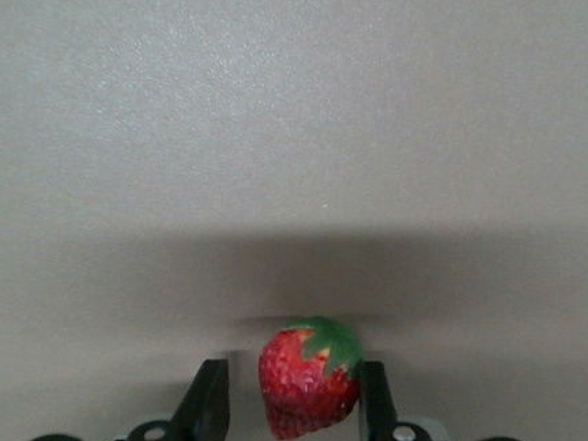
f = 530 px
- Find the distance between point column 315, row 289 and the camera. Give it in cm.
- Roughly 16.8 centimetres.
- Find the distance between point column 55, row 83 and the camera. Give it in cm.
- Roughly 16.0 centimetres.
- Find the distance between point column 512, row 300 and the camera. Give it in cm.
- Roughly 16.9 centimetres.
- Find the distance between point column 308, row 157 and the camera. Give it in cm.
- Roughly 16.3 centimetres.
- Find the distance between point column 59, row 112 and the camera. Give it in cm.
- Roughly 16.1 centimetres.
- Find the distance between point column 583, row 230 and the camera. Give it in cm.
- Roughly 16.7 centimetres.
